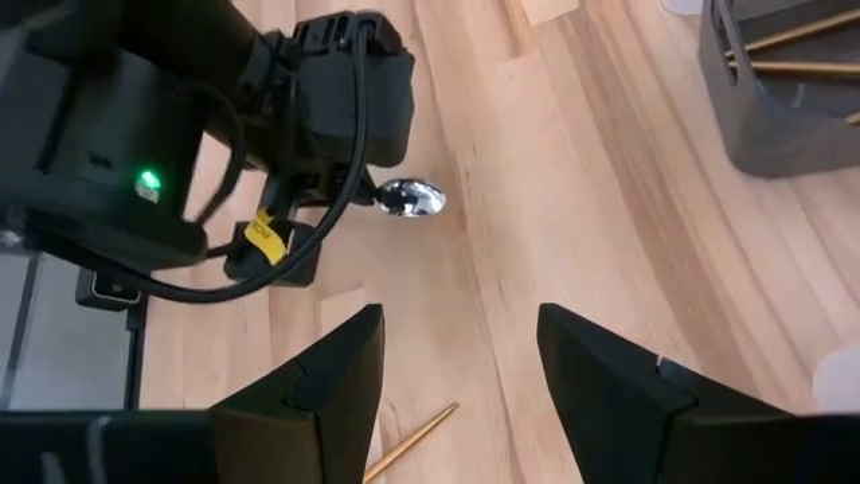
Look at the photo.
is the dark bin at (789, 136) on the gripper's right side
Options: No | Yes
Yes

remaining end effector advance to the dark bin?
Options: 0.315 m | 0.206 m | 0.088 m | 0.135 m
0.135 m

